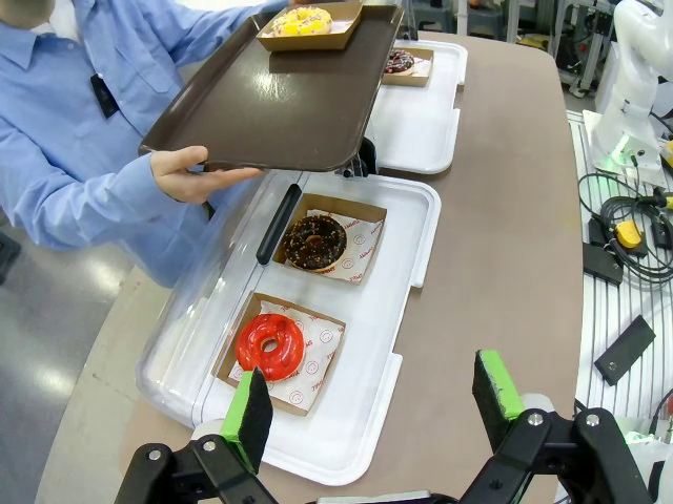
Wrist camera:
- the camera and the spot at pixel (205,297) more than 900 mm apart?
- No.
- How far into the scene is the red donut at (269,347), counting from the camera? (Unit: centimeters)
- 48.6 cm.
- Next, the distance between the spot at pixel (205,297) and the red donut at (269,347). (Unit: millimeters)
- 133 mm.
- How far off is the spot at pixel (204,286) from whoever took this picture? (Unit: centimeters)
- 54.7 cm.
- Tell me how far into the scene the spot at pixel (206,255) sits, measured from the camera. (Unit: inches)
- 22.2 in.
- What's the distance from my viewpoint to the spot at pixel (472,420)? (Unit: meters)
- 0.427 m.
